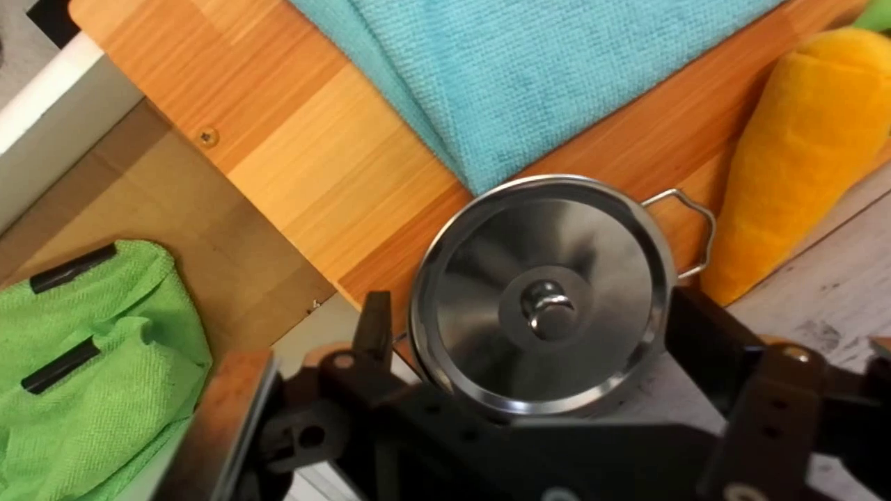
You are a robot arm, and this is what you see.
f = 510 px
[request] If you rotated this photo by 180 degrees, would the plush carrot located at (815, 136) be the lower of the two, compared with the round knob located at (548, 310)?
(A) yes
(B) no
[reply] (A)
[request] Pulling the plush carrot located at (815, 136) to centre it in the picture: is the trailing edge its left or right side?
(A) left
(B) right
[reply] (B)
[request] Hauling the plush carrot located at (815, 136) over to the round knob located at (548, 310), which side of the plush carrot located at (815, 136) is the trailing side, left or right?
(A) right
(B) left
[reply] (A)
